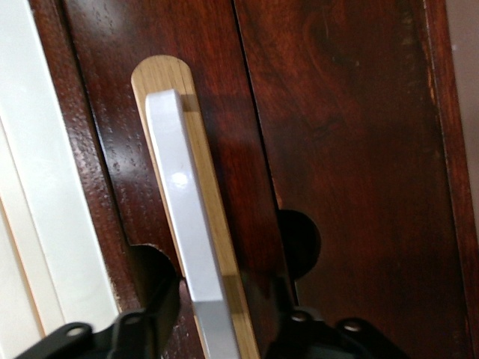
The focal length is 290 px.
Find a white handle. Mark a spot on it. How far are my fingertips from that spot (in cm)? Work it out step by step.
Where the fingertips would meet: at (220, 276), depth ≈ 16.3 cm
White handle: at (172, 147), depth ≈ 11.8 cm
Forward = object depth − fingertip depth = 11.8 − 16.3 = -4.5 cm
Right of the fingertips ≈ -1.6 cm
Down from the fingertips ≈ -6.7 cm
Straight-line distance = √(forward² + right² + down²) = √((-4.5)² + (-1.6)² + (-6.7)²) = 8.2 cm
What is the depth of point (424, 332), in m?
0.173
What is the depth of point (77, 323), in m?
0.107
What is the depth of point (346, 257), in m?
0.164
